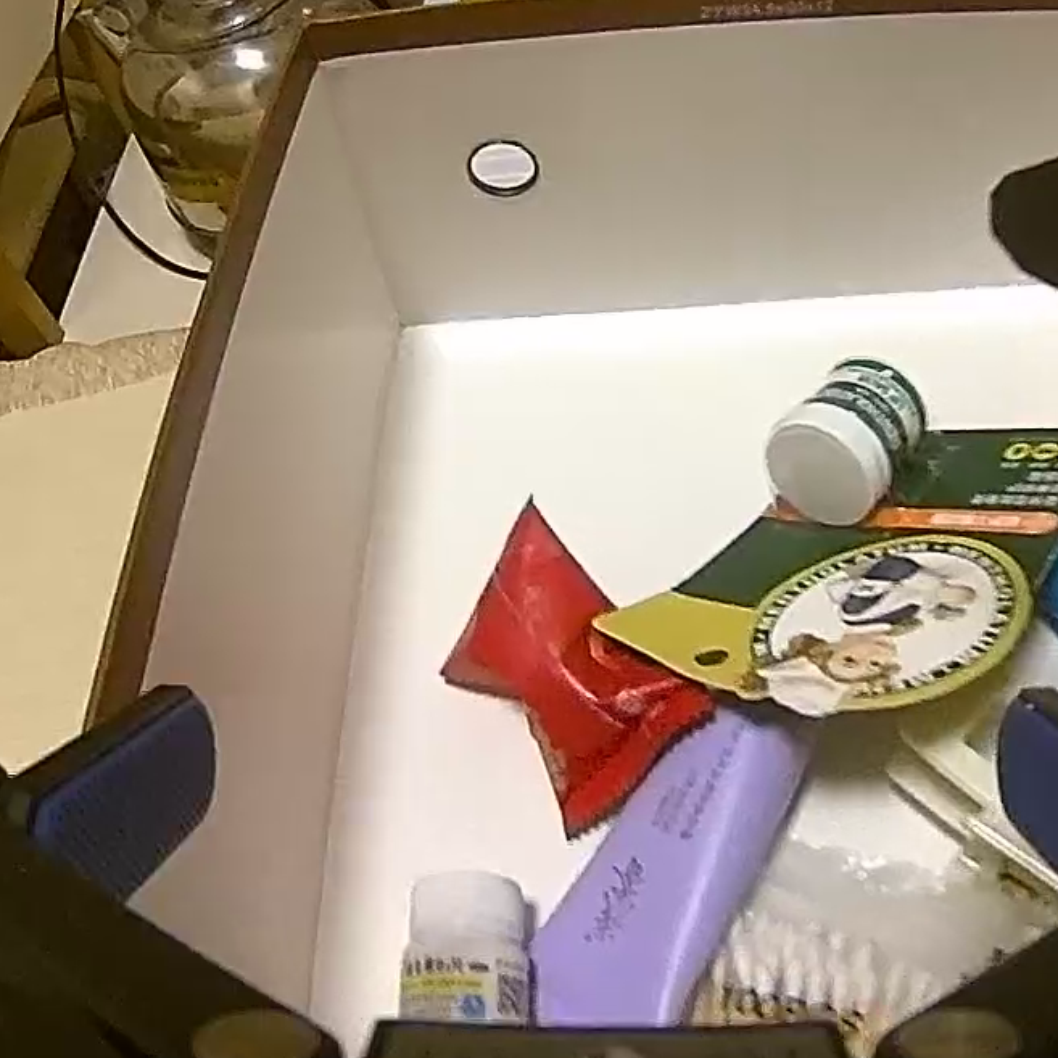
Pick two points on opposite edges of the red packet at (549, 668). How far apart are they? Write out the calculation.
Real size ≈ 5.8 cm
Endpoints: (481, 595), (648, 775)
Size in the image = √((648 − 481)² + (775 − 595)²) = 246 px
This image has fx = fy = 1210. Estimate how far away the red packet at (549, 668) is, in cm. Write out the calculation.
Distance = focal length × real size ÷ size in the image = 1210 × 5.8 ÷ 246 = 28.5 cm
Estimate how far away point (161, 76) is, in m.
0.86
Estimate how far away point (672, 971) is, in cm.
23.3
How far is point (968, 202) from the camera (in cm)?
33.9
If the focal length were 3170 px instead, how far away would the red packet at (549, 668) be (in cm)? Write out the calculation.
Distance = focal length × real size ÷ size in the image = 3170 × 5.8 ÷ 246 = 74.7 cm
